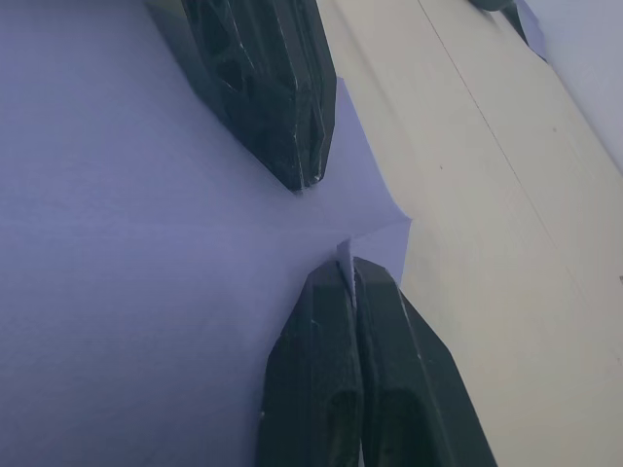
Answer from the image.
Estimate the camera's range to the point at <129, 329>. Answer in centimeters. 6.7 cm
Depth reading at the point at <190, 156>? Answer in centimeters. 9.2 cm
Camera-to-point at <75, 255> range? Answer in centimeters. 6.8 cm
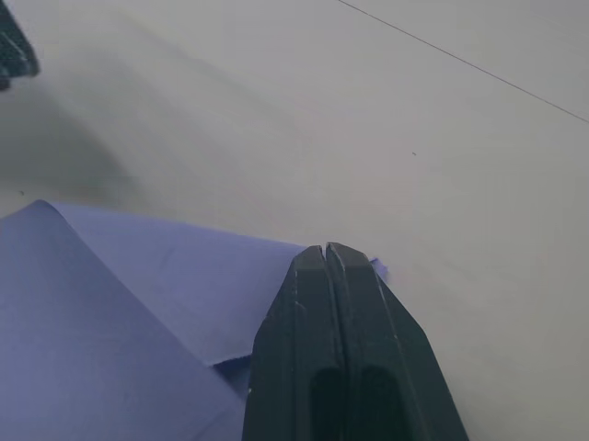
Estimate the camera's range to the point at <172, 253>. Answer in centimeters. 10.4 cm
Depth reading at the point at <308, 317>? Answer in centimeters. 6.5 cm
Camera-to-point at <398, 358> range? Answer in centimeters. 5.9 cm
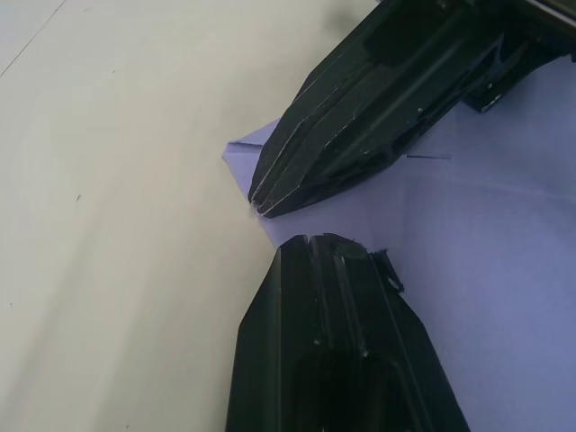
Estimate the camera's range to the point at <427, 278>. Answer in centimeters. 8.9 cm
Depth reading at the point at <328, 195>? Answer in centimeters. 9.3 cm
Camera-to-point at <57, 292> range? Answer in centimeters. 10.0 cm
